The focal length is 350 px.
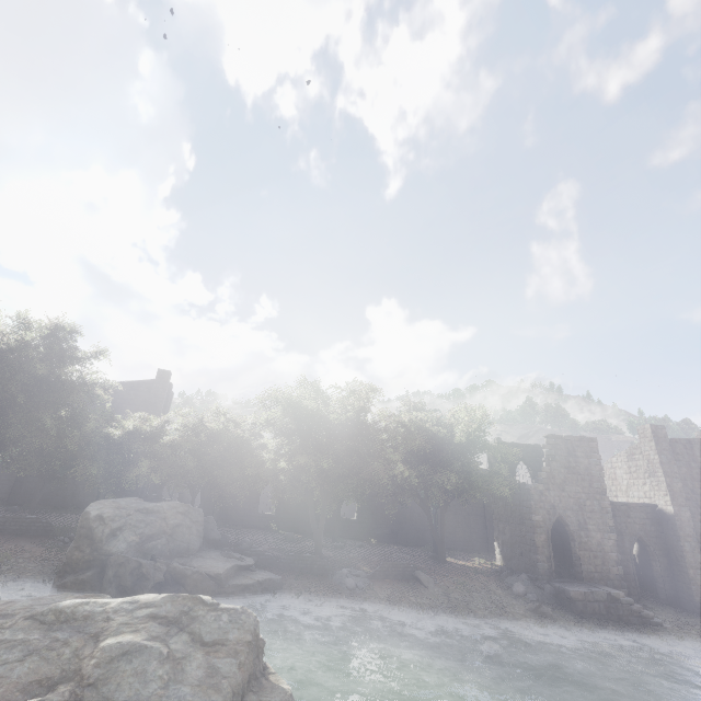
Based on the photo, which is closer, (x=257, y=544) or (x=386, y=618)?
(x=386, y=618)

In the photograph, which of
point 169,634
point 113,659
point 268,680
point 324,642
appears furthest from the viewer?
point 324,642

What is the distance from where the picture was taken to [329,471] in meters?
24.1

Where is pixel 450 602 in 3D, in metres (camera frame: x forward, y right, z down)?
(19.48, 5.57, 14.03)

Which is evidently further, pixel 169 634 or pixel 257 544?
pixel 257 544

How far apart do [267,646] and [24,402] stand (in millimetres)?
18503

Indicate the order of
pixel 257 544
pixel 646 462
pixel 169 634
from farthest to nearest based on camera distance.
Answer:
1. pixel 646 462
2. pixel 257 544
3. pixel 169 634

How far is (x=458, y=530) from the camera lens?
36.8 meters

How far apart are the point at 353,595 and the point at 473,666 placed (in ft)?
21.5

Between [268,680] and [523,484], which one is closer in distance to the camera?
[268,680]

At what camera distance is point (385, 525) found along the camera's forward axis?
35969mm

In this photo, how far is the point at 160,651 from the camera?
26.4 ft

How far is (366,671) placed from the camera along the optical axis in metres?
13.3

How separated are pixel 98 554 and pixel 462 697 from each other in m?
15.3

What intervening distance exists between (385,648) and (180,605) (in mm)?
10191

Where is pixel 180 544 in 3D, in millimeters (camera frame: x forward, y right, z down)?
(17953, -8724, 9958)

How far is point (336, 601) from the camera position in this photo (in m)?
18.0

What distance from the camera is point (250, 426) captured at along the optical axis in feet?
81.7

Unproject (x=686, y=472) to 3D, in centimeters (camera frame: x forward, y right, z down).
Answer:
(2720, 2606, 948)

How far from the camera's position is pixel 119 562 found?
14.3 m

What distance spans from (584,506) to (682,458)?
392 inches

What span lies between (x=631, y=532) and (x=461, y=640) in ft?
61.1

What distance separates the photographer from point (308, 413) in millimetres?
22406
